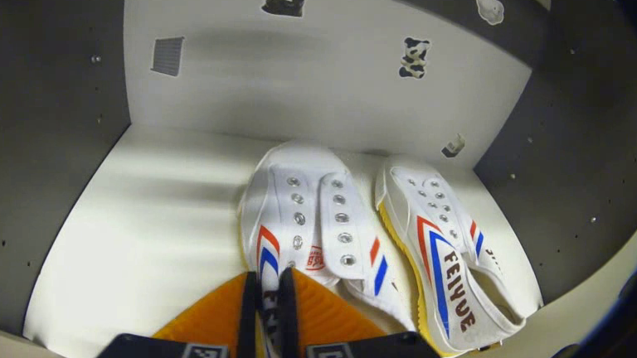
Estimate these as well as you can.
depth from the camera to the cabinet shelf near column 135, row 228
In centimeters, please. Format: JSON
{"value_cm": 15.6}

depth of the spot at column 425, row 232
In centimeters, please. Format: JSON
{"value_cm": 19.2}

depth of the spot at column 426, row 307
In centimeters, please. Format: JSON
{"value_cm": 16.0}

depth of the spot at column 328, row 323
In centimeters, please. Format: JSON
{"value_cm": 9.1}

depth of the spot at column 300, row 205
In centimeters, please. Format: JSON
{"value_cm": 18.0}

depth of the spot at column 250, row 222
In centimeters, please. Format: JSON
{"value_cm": 16.3}

